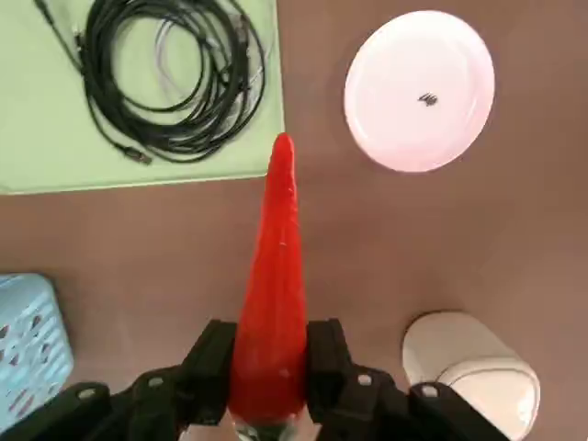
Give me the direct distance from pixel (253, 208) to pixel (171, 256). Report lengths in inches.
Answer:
Roughly 5.2 inches.
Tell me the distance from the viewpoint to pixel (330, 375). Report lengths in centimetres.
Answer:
The camera is 10.6 centimetres from pixel (330, 375).
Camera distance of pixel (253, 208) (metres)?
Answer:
0.472 metres, roughly.
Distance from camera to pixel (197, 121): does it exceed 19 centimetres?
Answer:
Yes.
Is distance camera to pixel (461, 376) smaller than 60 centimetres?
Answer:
Yes.
